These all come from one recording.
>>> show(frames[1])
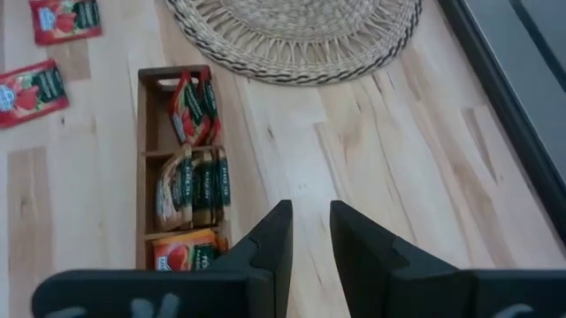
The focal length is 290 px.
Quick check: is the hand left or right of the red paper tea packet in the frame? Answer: right
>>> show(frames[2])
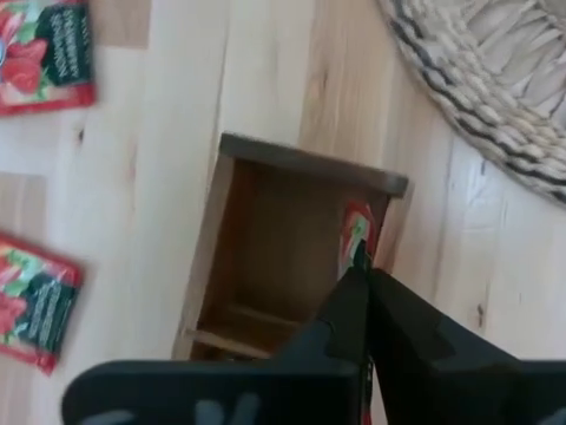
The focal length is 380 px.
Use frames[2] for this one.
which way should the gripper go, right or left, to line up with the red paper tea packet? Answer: left
